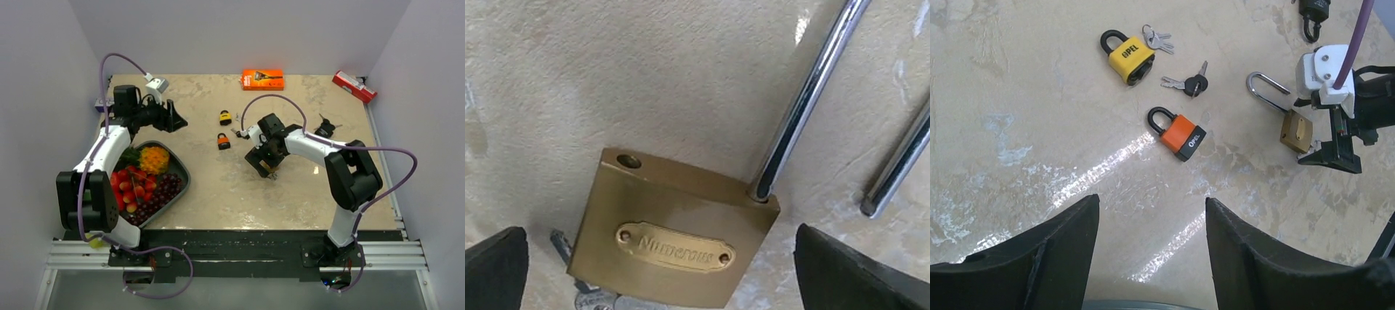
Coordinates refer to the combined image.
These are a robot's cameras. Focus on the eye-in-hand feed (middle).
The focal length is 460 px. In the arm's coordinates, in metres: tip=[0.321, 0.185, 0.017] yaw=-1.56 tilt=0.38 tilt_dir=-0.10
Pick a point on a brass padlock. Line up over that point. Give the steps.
Brass padlock: at (673, 242)
Spot straight below the gripper: (659, 235)
Offset right in the image ≈ 0.004 m
Offset up in the image ≈ 0.004 m
Image right, in the arm's axes = (cos(yaw), sin(yaw)) = (cos(-1.56), sin(-1.56)) = (0.011, -1.000)
Image up, in the arm's axes = (-sin(yaw), cos(yaw)) = (1.000, 0.011)
Move = offset right × image right + offset up × image up = 0.004 × (0.011, -1.000) + 0.004 × (1.000, 0.011) = (0.004, -0.004) m
Target = tip + move = (0.321, 0.185) + (0.004, -0.004) = (0.325, 0.181) m
Distance to move = √(0.004² + (-0.004)²) = 0.006 m
Lined up to begin with (within 0.02 m)? 0.006 < 0.02, so yes
